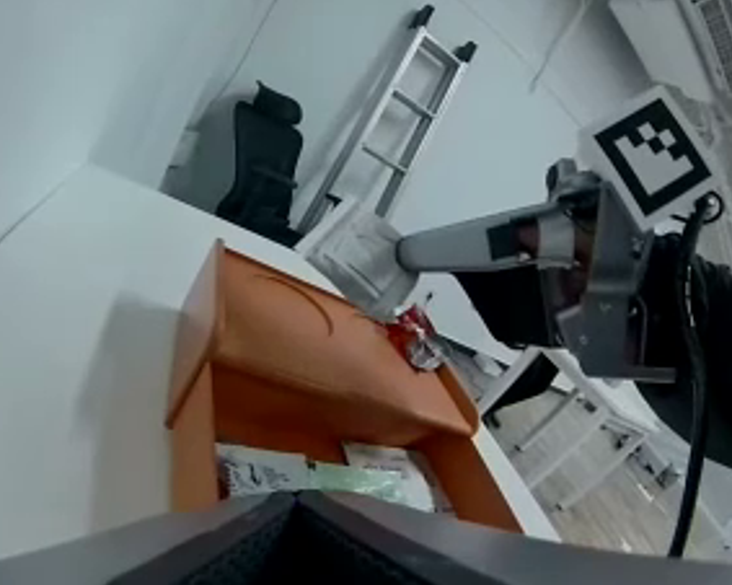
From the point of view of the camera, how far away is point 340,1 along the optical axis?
1949 mm

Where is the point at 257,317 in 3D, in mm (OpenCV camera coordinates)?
(-77, 17, 269)

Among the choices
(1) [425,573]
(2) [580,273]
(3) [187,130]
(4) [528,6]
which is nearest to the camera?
(1) [425,573]

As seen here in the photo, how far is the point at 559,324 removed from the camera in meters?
0.233

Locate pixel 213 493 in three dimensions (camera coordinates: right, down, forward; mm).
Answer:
(-65, 90, 152)

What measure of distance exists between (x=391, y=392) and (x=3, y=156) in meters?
0.350

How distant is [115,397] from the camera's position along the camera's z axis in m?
0.215

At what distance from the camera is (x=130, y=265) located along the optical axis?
1.140 ft

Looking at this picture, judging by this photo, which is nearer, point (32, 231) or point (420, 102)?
point (32, 231)

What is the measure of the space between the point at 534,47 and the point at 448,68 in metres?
0.779

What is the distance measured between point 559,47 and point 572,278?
3.269 m

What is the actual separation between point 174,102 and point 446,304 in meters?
2.739

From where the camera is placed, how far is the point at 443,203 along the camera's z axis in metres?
2.890

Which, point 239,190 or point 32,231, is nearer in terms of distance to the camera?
point 32,231

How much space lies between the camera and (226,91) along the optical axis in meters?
1.921

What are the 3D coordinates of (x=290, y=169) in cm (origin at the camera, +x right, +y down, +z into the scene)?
(-42.7, -73.0, 221.2)

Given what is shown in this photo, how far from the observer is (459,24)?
226.6cm

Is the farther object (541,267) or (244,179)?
(244,179)

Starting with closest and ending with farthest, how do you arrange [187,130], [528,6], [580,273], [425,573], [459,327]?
[425,573], [580,273], [187,130], [528,6], [459,327]

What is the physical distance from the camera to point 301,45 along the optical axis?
6.538 feet

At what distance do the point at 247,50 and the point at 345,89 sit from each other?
0.626 m

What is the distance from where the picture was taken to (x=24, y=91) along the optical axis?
7.81 inches

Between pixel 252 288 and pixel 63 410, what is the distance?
0.540ft
